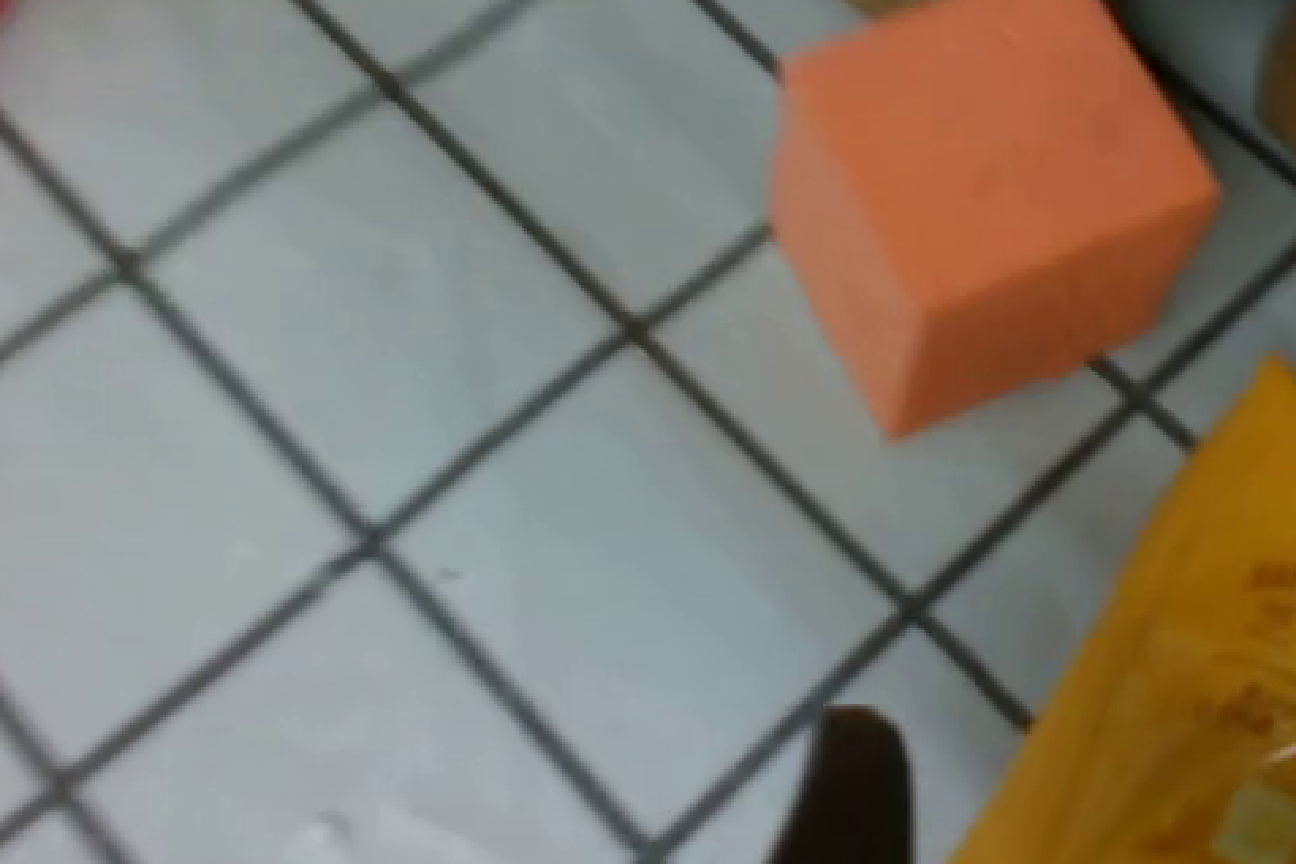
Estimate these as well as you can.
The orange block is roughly 4.6 cm across.
